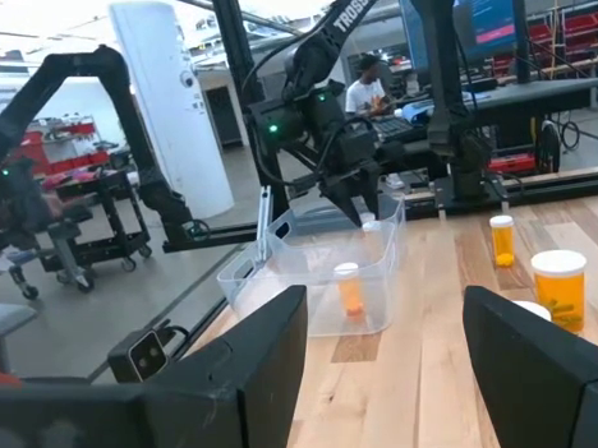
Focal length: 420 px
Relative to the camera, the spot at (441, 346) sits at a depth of 399mm.
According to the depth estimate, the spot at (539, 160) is 1521mm from the camera.
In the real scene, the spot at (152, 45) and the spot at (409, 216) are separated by 3624mm, point to point.
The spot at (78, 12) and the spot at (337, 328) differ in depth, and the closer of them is the spot at (337, 328).
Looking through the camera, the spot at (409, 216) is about 776mm away.
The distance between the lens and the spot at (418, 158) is 1167mm.
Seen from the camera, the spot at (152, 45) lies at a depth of 3706mm.
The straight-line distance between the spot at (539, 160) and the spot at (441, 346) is 1435mm.
